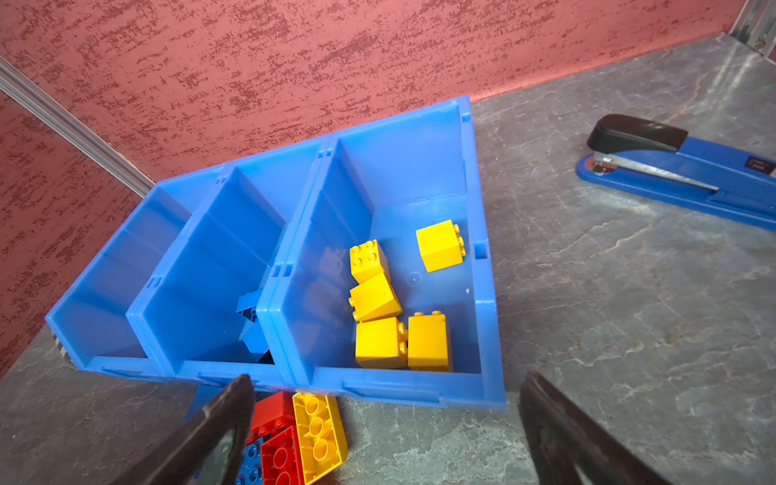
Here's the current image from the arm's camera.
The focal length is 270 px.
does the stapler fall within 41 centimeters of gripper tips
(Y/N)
Y.
